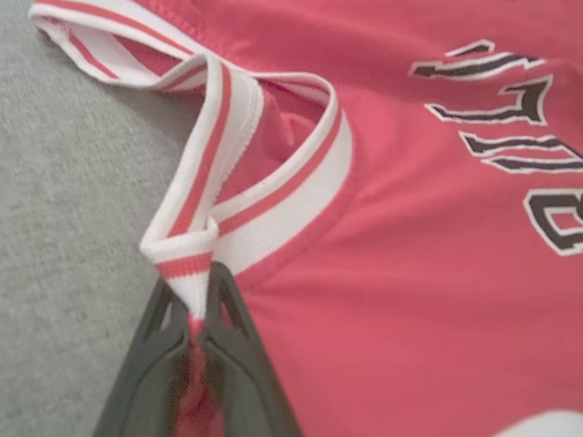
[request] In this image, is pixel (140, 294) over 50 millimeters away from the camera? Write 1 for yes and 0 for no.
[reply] 1
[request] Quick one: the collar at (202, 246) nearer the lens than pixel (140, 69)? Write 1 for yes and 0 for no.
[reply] 1
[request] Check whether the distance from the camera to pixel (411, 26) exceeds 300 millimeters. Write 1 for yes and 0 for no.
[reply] 0
